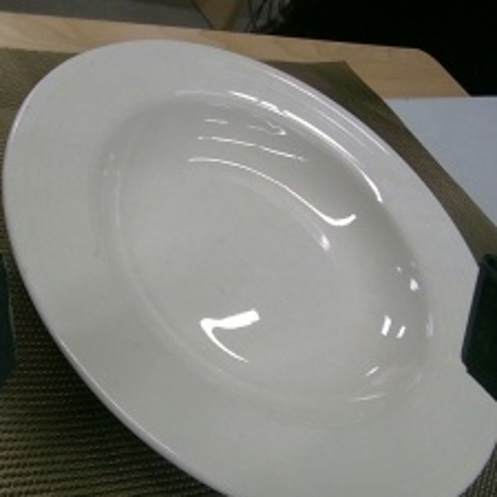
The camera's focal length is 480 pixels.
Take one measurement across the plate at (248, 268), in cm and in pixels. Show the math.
Actual size ≈ 20.0 cm
Opposite edges: (47, 76), (461, 490)
Size in the image = √((461 - 47)² + (490 - 76)²) = 585 px
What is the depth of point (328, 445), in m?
0.15
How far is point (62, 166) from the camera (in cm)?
16.2
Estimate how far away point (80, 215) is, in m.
0.16
